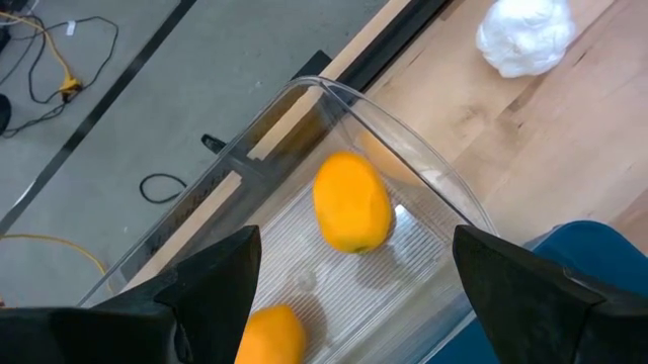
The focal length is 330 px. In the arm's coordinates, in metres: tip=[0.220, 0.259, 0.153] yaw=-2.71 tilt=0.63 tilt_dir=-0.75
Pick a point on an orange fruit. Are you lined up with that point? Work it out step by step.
Orange fruit: pixel (354, 215)
Spot straight below the gripper: (396, 253)
Gap right in the image ≈ -0.022 m
Gap up in the image ≈ 0.024 m
Image right, in the arm's axes = (cos(yaw), sin(yaw)) = (cos(-2.71), sin(-2.71)) = (-0.908, -0.418)
Image up, in the arm's axes = (-sin(yaw), cos(yaw)) = (0.418, -0.908)
Move = gap right × image right + gap up × image up = -0.022 × (-0.908, -0.418) + 0.024 × (0.418, -0.908) = (0.030, -0.013) m
Goal = tip + move = (0.220, 0.259) + (0.030, -0.013) = (0.250, 0.246) m
Length of the move = √(0.030² + (-0.013)²) = 0.033 m
Lined up (within 0.02 m)? 0.033 ≥ 0.02, so no
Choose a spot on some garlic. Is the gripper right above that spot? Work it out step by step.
Garlic: pixel (528, 28)
Spot straight below the gripper: (396, 253)
Gap right in the image ≈ 0.098 m
Gap up in the image ≈ 0.144 m
Image right, in the arm's axes = (cos(yaw), sin(yaw)) = (cos(-2.71), sin(-2.71)) = (-0.908, -0.418)
Image up, in the arm's axes = (-sin(yaw), cos(yaw)) = (0.418, -0.908)
Move = gap right × image right + gap up × image up = 0.098 × (-0.908, -0.418) + 0.144 × (0.418, -0.908) = (-0.029, -0.172) m
Goal = tip + move = (0.220, 0.259) + (-0.029, -0.172) = (0.191, 0.087) m
Length of the move = √((-0.029)² + (-0.172)²) = 0.174 m
Lined up (within 0.02 m)? 0.174 ≥ 0.02, so no
